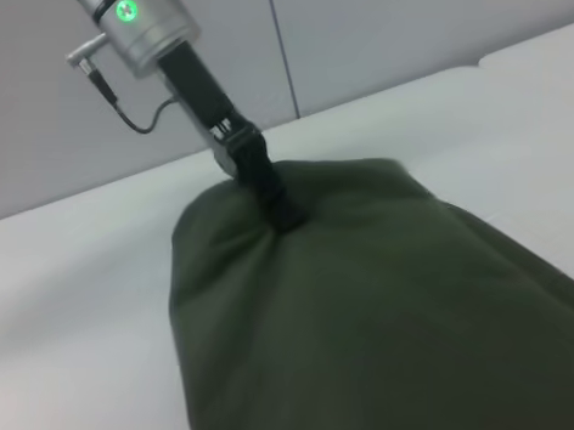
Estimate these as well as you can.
lens-to-pixel x=213, y=205 distance: 63.1 cm
lens-to-pixel x=445, y=245 distance: 49.7 cm
lens-to-pixel x=44, y=221 distance: 75.0 cm
